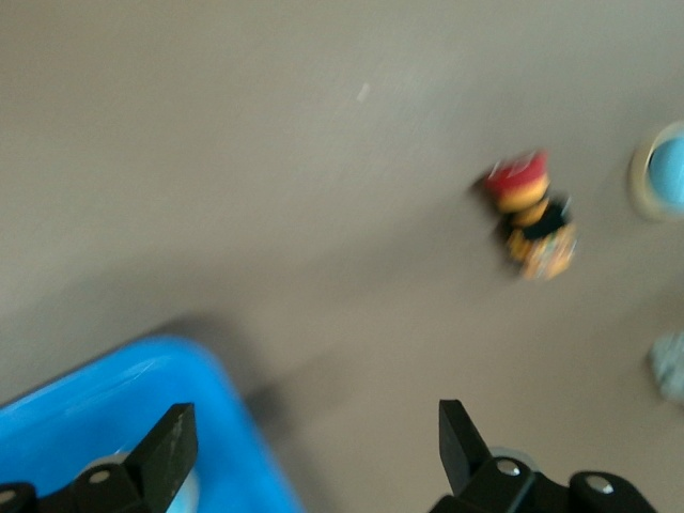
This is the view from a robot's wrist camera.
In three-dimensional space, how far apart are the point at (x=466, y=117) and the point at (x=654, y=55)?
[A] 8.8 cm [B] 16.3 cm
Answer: B
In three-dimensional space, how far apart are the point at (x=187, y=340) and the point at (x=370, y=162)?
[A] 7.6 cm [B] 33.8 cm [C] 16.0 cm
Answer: C
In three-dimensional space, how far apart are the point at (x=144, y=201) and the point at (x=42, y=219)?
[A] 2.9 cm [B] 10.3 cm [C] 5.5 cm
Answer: C
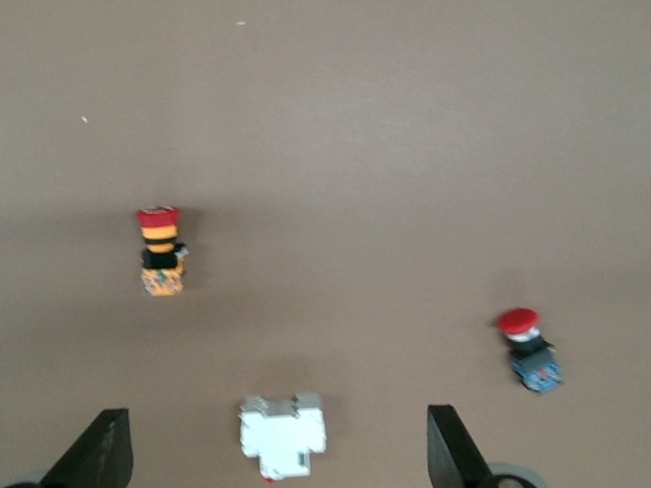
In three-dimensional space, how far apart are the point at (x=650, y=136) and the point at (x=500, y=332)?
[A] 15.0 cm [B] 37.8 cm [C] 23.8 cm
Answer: C
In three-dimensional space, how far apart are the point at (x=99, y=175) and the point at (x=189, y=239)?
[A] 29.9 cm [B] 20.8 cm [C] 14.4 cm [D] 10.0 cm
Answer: D
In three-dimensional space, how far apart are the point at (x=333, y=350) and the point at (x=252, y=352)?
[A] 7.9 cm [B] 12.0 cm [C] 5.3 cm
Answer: A
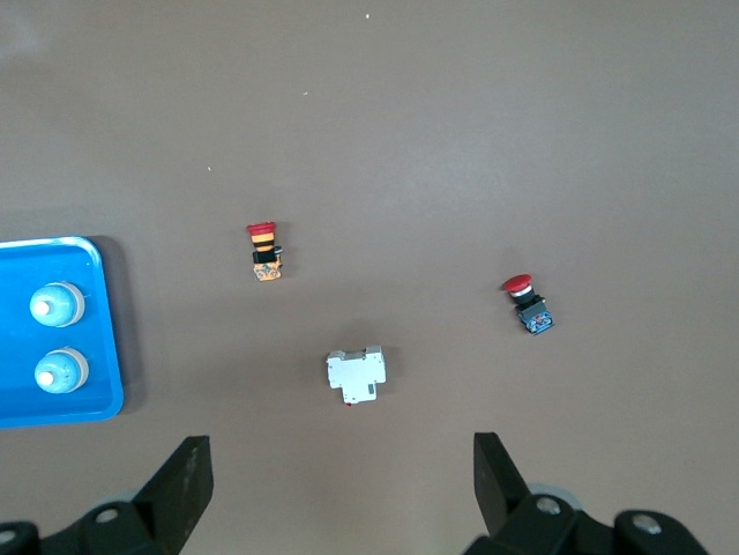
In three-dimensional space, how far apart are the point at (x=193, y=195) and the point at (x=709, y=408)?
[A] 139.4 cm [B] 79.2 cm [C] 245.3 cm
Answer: B
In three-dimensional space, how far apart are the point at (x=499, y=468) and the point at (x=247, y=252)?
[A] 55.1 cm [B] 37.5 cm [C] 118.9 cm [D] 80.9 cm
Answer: A
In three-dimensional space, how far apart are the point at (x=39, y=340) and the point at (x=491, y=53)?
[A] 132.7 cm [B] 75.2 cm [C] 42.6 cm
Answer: B
